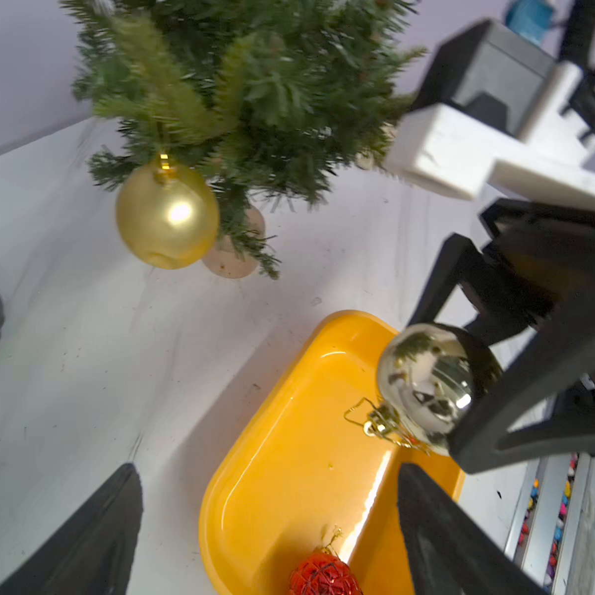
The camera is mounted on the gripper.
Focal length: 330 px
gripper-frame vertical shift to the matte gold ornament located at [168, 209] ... 4.6 centimeters up.
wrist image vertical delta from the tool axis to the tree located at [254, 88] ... 9.8 centimeters up.
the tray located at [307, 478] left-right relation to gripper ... Right.
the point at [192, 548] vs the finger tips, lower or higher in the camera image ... Lower.
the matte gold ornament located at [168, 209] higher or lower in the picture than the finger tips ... Higher.
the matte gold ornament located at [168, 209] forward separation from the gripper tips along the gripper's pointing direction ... 11.1 centimeters.
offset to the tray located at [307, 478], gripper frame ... 3.0 centimeters right / 19.6 centimeters down / 14.2 centimeters forward.
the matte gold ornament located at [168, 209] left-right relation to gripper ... Left.
